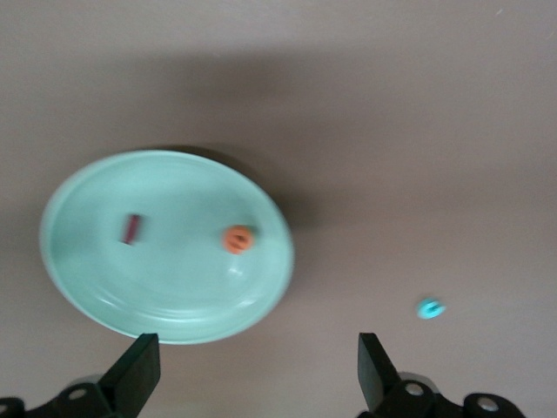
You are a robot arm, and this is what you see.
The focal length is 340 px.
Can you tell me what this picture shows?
A pale turquoise plate holding a small orange round piece and a dark red piece sits on a plain greyish surface, with a small bright blue piece off to the right and black gripper fingers at the bottom edge.
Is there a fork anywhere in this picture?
No, there is no fork in view.
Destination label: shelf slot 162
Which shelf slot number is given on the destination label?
Slot 162
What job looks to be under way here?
It looks like small objects are being moved onto or off a plate with a gripper.
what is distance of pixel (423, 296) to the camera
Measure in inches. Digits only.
14.5
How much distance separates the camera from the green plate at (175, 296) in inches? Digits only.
12.9
